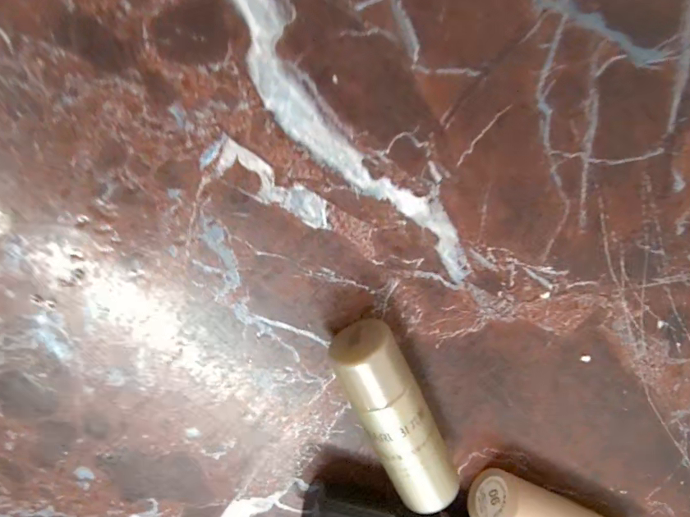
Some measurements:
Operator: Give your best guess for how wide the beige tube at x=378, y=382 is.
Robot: approximately 0.7 inches
